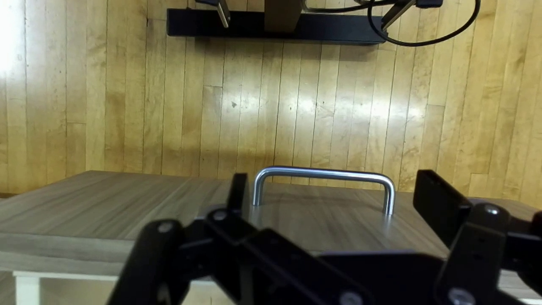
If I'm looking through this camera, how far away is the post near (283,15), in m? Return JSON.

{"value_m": 0.68}

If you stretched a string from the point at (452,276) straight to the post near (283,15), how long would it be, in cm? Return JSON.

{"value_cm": 69}

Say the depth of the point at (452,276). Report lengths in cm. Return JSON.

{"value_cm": 8}

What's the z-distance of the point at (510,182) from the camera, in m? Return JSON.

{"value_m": 1.00}

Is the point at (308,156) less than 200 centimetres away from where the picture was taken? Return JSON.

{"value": true}

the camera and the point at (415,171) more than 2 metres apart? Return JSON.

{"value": false}

